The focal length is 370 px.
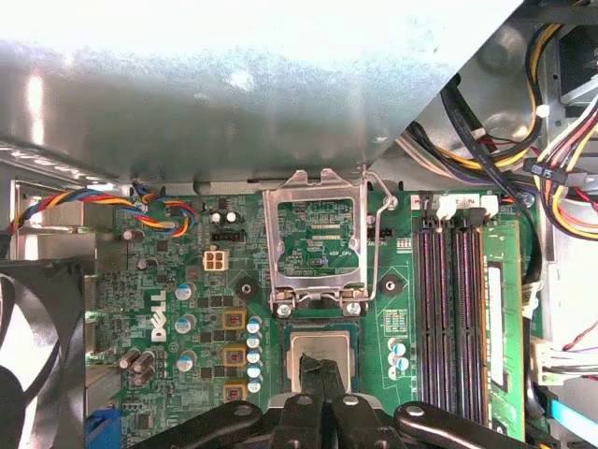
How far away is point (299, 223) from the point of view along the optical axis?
19.5 cm

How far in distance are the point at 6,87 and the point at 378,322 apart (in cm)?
17.3

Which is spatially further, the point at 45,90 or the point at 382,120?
the point at 382,120

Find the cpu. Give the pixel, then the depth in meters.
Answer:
[322,345], 0.184 meters

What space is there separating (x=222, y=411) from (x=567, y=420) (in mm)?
155

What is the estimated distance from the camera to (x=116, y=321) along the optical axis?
0.191m

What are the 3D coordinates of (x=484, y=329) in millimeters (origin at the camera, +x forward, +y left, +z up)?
(183, -92, -50)

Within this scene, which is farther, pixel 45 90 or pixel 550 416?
pixel 550 416

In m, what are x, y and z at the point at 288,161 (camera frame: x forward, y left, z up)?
(0.160, 0.005, 0.029)

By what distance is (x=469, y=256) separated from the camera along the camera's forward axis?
0.613 ft

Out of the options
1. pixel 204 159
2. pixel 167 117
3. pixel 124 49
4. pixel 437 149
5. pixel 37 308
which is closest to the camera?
pixel 124 49

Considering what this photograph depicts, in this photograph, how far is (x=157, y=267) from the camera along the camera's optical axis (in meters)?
0.193

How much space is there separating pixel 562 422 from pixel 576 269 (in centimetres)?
8.3

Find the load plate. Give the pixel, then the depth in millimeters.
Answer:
(315, 241), 194 millimeters

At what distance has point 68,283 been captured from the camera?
13.3 cm

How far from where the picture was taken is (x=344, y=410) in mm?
101

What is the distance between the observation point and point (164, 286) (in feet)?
0.632

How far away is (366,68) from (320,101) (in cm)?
1.9

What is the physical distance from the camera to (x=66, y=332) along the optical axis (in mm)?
137

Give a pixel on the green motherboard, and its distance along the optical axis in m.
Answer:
(178, 282), 0.193 m
